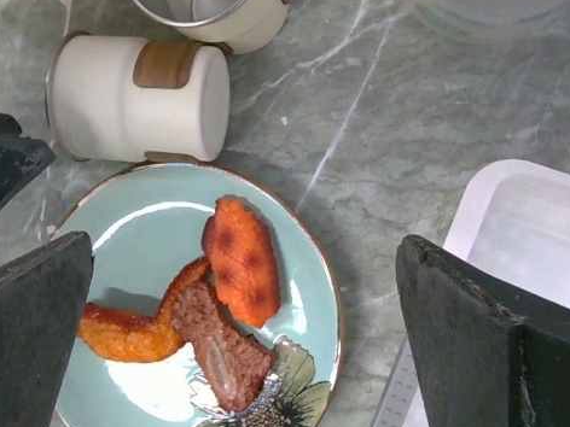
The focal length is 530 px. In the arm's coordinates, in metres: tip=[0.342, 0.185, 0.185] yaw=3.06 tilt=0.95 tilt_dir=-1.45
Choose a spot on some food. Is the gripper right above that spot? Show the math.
Food: pixel (237, 235)
Going straight down, the gripper lands at: (330, 223)
Offset right in the image ≈ -0.050 m
Offset up in the image ≈ -0.007 m
Image right, in the arm's axes = (cos(yaw), sin(yaw)) = (cos(3.06), sin(3.06)) = (-0.997, 0.082)
Image up, in the arm's axes = (-sin(yaw), cos(yaw)) = (-0.082, -0.997)
Move = offset right * image right + offset up * image up = -0.050 * (-0.997, 0.082) + (-0.007) * (-0.082, -0.997) = (0.050, 0.003) m
Goal = tip + move = (0.342, 0.185) + (0.050, 0.003) = (0.392, 0.188) m
Distance to move = sqrt(0.050^2 + 0.003^2) = 0.050 m
Lined up (within 0.02 m)? 0.050 >= 0.02, so no
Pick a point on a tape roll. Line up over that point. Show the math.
Tape roll: pixel (476, 11)
Going straight down, the gripper lands at: (330, 223)
Offset right in the image ≈ 0.079 m
Offset up in the image ≈ 0.108 m
Image right, in the arm's axes = (cos(yaw), sin(yaw)) = (cos(3.06), sin(3.06)) = (-0.997, 0.082)
Image up, in the arm's axes = (-sin(yaw), cos(yaw)) = (-0.082, -0.997)
Move = offset right * image right + offset up * image up = 0.079 * (-0.997, 0.082) + 0.108 * (-0.082, -0.997) = (-0.088, -0.101) m
Goal = tip + move = (0.342, 0.185) + (-0.088, -0.101) = (0.254, 0.084) m
Distance to move = sqrt((-0.088)^2 + (-0.101)^2) = 0.134 m
Lined up already (within 0.02 m)? 0.134 >= 0.02, so no
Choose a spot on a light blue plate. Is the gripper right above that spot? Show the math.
Light blue plate: pixel (138, 409)
Going straight down, the gripper lands at: (330, 223)
Offset right in the image ≈ -0.121 m
Offset up in the image ≈ -0.119 m
Image right, in the arm's axes = (cos(yaw), sin(yaw)) = (cos(3.06), sin(3.06)) = (-0.997, 0.082)
Image up, in the arm's axes = (-sin(yaw), cos(yaw)) = (-0.082, -0.997)
Move = offset right * image right + offset up * image up = -0.121 * (-0.997, 0.082) + (-0.119) * (-0.082, -0.997) = (0.130, 0.109) m
Goal = tip + move = (0.342, 0.185) + (0.130, 0.109) = (0.472, 0.294) m
Distance to move = sqrt(0.130^2 + 0.109^2) = 0.170 m
Lined up (within 0.02 m)? 0.170 >= 0.02, so no
